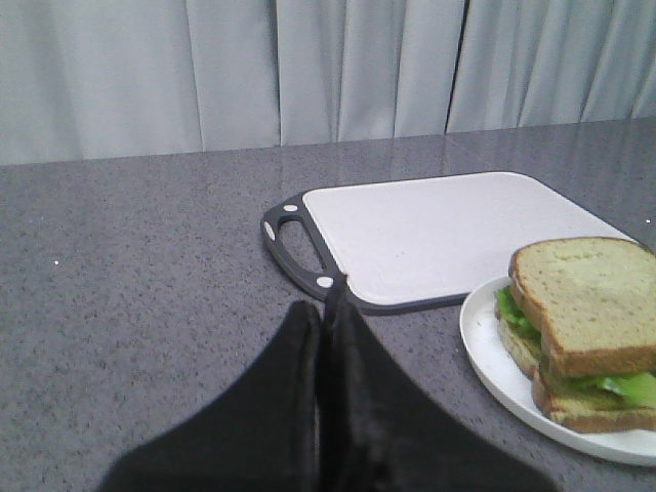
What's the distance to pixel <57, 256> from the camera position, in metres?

approximately 0.470 metres

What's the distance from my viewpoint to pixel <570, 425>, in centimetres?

approximately 29.3 centimetres

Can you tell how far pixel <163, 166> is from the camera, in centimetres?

approximately 67.5 centimetres

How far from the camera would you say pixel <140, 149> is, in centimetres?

approximately 71.1 centimetres

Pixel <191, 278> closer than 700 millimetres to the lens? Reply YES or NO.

YES

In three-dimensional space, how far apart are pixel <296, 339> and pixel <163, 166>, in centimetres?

approximately 62.1 centimetres

